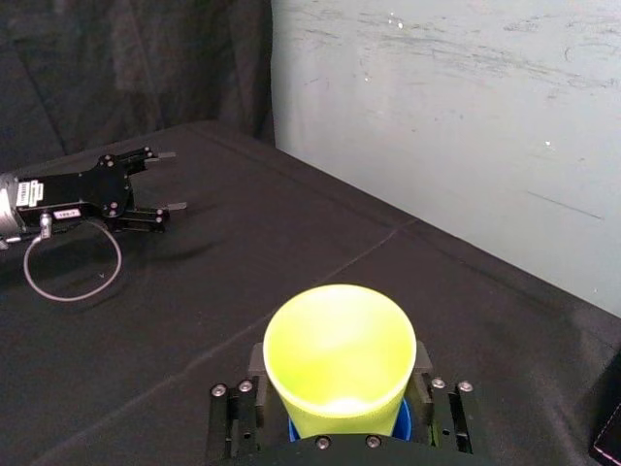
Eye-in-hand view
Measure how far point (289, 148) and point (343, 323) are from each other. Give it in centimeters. 104.4
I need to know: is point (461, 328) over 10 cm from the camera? yep
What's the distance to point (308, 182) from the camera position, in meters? 0.599
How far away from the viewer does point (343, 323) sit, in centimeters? 18.3
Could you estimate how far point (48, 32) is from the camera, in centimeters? 61.6
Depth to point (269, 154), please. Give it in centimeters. 68.6
